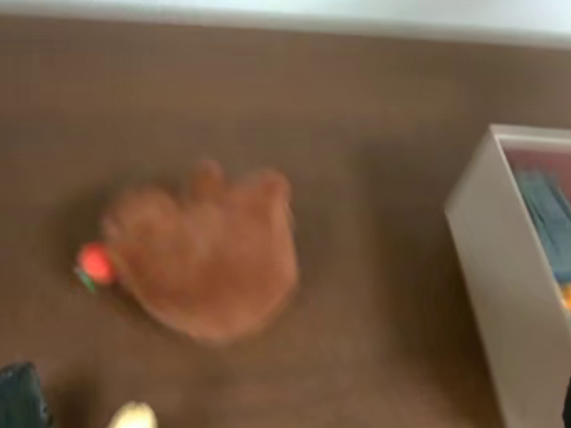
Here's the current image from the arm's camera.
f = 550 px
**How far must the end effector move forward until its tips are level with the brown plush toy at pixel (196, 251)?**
Roughly 18.2 centimeters.

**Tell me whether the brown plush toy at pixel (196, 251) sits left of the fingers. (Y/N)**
Y

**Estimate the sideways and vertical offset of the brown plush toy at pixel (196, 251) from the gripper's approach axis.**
Left: 6.2 centimeters, down: 8.6 centimeters.

